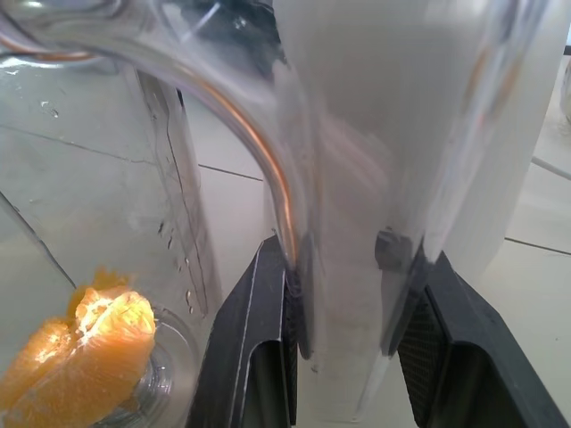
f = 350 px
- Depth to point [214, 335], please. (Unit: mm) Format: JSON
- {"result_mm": 61}
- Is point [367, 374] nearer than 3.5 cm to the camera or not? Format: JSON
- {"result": false}
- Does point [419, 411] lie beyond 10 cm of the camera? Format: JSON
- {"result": false}
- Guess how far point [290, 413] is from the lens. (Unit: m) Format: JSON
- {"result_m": 0.068}
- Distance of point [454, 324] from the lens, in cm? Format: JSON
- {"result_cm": 6.0}
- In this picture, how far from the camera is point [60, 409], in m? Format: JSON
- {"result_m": 0.112}
